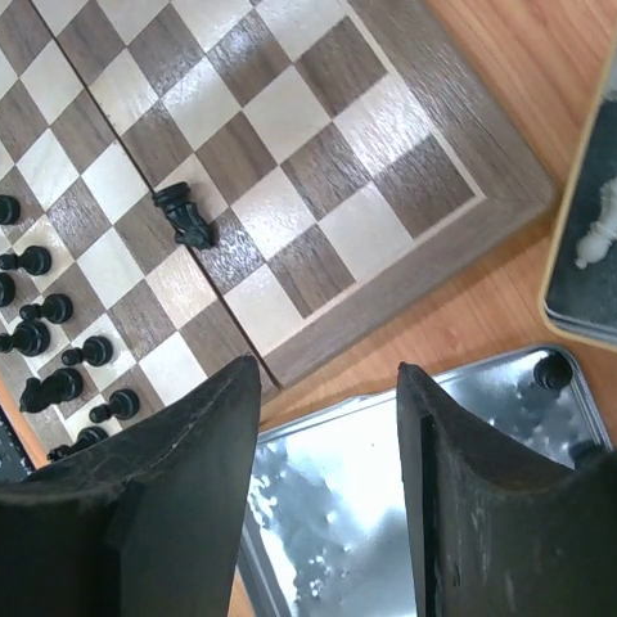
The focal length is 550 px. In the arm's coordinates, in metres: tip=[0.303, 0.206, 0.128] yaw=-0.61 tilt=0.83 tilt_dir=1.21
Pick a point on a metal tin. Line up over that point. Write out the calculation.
Metal tin: at (324, 549)
Where the gripper would land: (401, 325)
Offset right in the image ≈ -0.041 m
Offset up in the image ≈ -0.116 m
Image right, in the arm's axes = (cos(yaw), sin(yaw)) = (cos(-0.61), sin(-0.61)) = (0.820, -0.573)
Image up, in the arm's axes = (-sin(yaw), cos(yaw)) = (0.573, 0.820)
Move = offset right * image right + offset up * image up = -0.041 * (0.820, -0.573) + (-0.116) * (0.573, 0.820) = (-0.100, -0.072) m
New position = tip + move = (0.303, 0.206) + (-0.100, -0.072) = (0.203, 0.134) m
Distance to move = sqrt((-0.100)^2 + (-0.072)^2) = 0.123 m
Lined up before the move (within 0.02 m)? 0.123 >= 0.02, so no
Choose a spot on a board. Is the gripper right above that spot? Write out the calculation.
Board: at (310, 106)
Where the gripper would land: (401, 325)
Offset right in the image ≈ -0.034 m
Offset up in the image ≈ 0.096 m
Image right, in the arm's axes = (cos(yaw), sin(yaw)) = (cos(-0.61), sin(-0.61)) = (0.820, -0.573)
Image up, in the arm's axes = (-sin(yaw), cos(yaw)) = (0.573, 0.820)
Move = offset right * image right + offset up * image up = -0.034 * (0.820, -0.573) + 0.096 * (0.573, 0.820) = (0.027, 0.098) m
New position = tip + move = (0.303, 0.206) + (0.027, 0.098) = (0.330, 0.304) m
Distance to move = sqrt(0.027^2 + 0.098^2) = 0.102 m
Lined up (within 0.02 m)? 0.102 >= 0.02, so no
